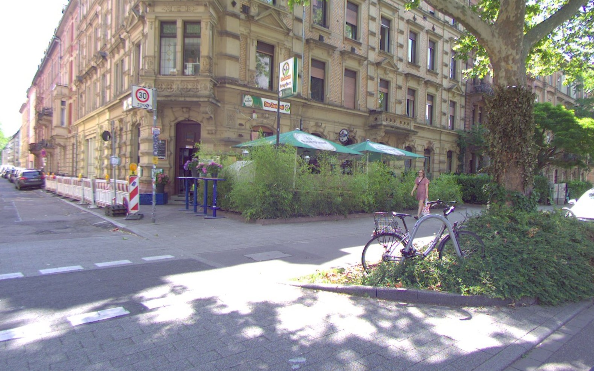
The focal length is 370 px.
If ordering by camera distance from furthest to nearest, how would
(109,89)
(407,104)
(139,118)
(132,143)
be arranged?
(407,104) → (109,89) → (132,143) → (139,118)

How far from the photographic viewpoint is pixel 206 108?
1511cm

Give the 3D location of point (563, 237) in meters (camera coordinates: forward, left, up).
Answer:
(5.76, -4.21, -0.79)

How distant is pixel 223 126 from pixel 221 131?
22cm

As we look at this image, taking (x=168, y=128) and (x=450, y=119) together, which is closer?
(x=168, y=128)

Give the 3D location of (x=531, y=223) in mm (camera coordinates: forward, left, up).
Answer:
(6113, -3917, -605)

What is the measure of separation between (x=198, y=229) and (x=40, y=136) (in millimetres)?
57433

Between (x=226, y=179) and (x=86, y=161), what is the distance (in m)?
21.6

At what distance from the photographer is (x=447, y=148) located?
27818 mm

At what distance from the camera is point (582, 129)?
950 inches

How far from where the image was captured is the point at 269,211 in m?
10.8

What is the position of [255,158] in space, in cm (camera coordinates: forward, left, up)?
(1113, 122, 78)

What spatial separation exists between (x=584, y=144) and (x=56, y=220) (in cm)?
3304

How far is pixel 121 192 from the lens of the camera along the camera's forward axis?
1250 cm

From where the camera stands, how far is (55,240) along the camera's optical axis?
779 centimetres

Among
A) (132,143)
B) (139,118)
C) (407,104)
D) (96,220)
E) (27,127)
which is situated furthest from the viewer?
(27,127)

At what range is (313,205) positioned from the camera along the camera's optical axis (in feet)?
39.4

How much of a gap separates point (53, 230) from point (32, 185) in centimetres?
2405

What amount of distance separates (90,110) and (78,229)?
65.5ft

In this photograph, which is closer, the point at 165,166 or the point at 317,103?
the point at 165,166

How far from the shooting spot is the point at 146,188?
16366 mm

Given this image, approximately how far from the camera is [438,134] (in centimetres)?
2704

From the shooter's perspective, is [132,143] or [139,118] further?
[132,143]
